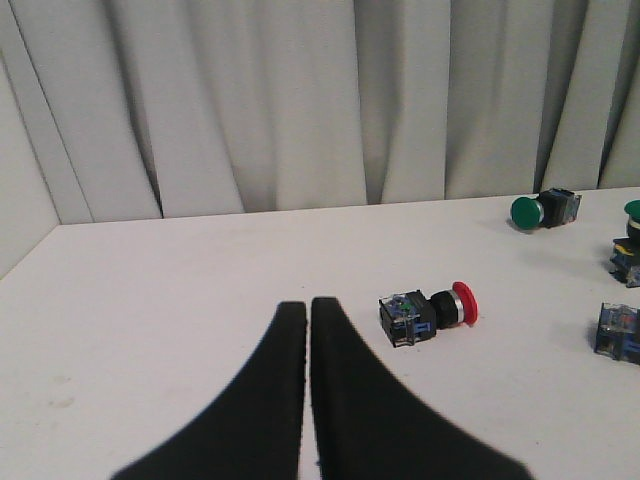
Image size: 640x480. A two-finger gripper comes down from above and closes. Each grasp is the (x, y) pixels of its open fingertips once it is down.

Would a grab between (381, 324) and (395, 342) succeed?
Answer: No

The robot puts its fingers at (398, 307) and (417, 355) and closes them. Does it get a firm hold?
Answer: Yes

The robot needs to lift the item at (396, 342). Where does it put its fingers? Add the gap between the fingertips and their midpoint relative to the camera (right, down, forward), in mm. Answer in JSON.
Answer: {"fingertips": [[372, 308], [440, 355]], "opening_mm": 84, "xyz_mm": [73, 98, 428]}

